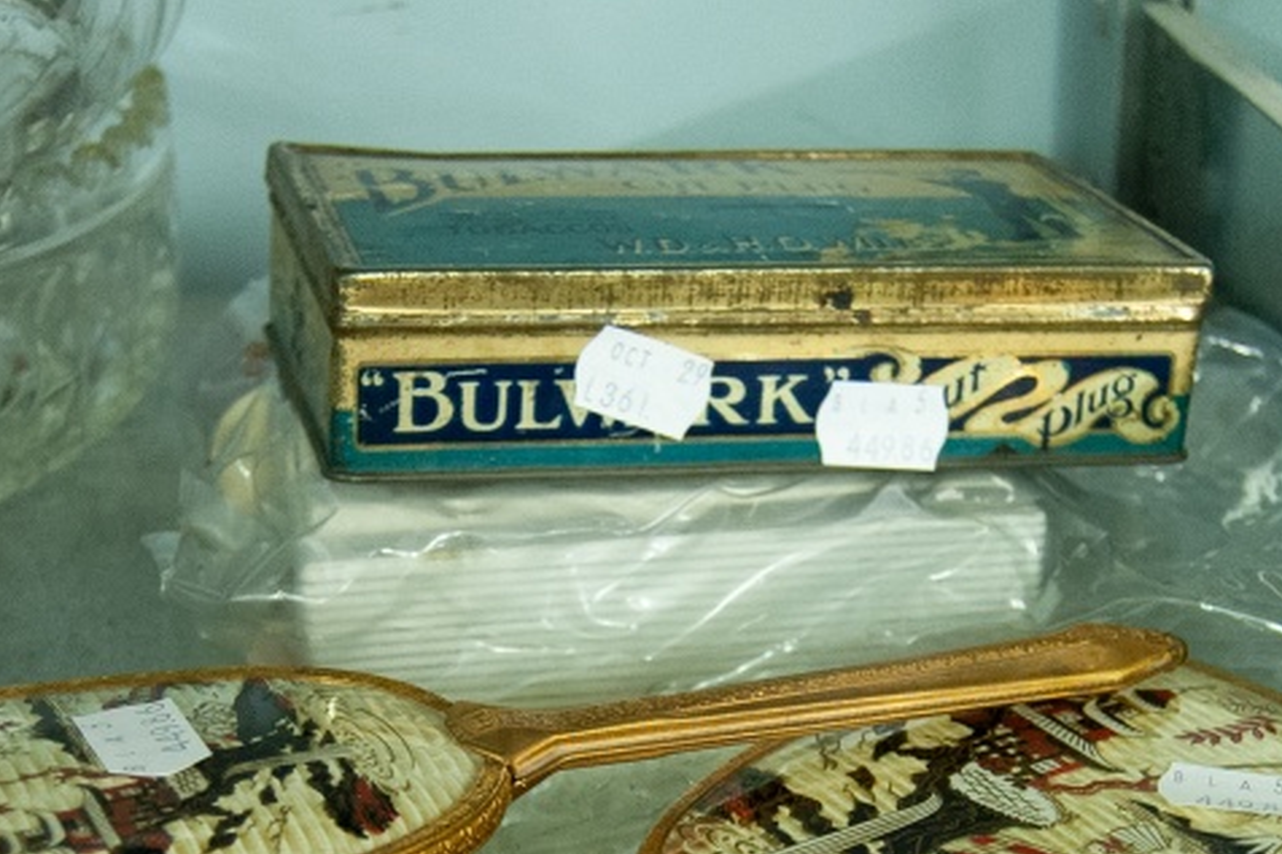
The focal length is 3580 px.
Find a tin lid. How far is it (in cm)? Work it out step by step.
Location: (717, 241)
Edge pixels: (281, 224), (1202, 265)
Span in the image = √((1202 - 281)² + (265 - 224)²) = 922 px
Physical span ≈ 15.8 cm
Depth = focal length · physical span / span in the image = 3580 · 15.8 / 922 = 61.3 cm
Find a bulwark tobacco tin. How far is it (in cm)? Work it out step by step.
Location: (736, 289)
Edge pixels: (276, 297), (1197, 313)
Span in the image = √((1197 - 276)² + (313 - 297)²) = 921 px
Physical span ≈ 15.6 cm
Depth = focal length · physical span / span in the image = 3580 · 15.6 / 921 = 60.6 cm
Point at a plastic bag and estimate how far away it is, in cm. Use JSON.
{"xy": [844, 548], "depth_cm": 61.8}
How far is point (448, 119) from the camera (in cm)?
75.4
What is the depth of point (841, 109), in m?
0.77
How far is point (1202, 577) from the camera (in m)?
0.64
